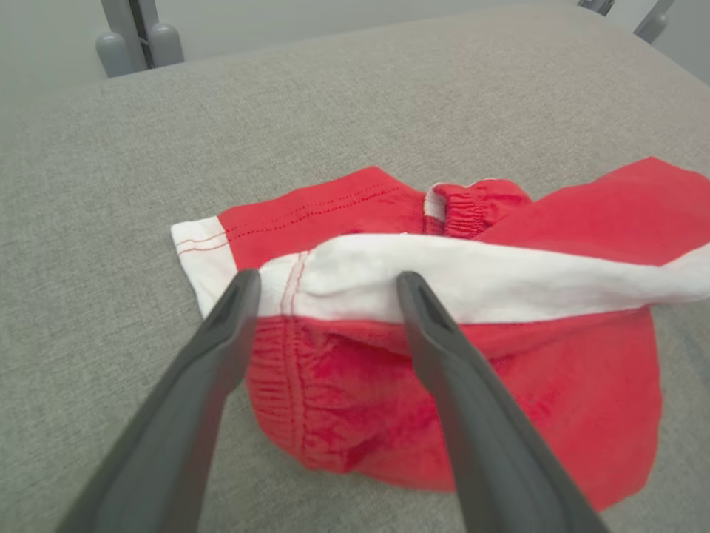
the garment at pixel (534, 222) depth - 16 centimeters
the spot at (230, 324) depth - 8 centimeters
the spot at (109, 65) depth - 46 centimeters
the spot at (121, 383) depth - 14 centimeters
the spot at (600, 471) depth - 14 centimeters
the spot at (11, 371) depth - 13 centimeters
